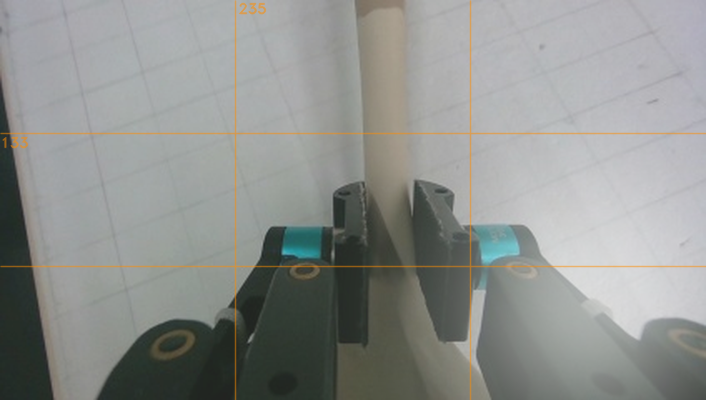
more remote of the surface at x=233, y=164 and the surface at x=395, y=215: the surface at x=233, y=164
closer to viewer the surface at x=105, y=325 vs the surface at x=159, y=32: the surface at x=105, y=325
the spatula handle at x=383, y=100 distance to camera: 4.2 inches
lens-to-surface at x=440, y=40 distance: 5.5 inches
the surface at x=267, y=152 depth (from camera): 5.1 inches
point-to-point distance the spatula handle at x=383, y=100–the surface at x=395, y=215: 1.4 inches
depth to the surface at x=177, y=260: 4.7 inches
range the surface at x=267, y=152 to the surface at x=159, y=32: 2.7 inches
